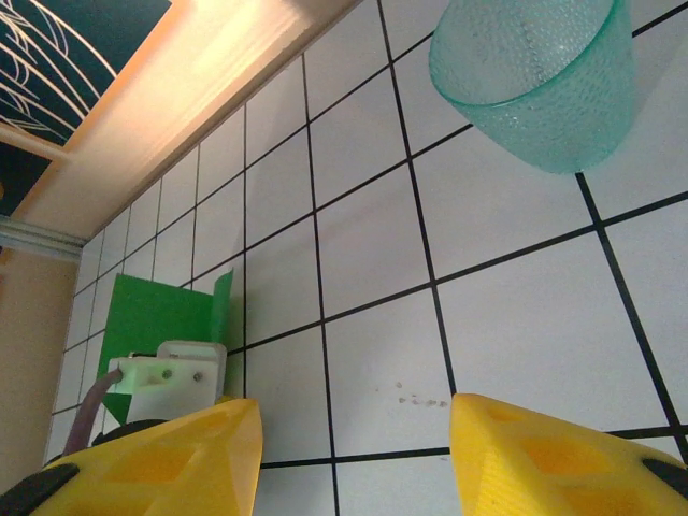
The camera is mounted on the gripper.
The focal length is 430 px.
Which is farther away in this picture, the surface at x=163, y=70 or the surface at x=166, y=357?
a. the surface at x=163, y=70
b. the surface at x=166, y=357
a
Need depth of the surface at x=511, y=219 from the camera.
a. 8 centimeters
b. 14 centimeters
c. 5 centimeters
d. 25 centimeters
d
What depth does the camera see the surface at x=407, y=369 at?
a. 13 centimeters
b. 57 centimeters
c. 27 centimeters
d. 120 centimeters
c
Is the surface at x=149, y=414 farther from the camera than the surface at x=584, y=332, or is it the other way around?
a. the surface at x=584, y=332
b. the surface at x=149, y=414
b
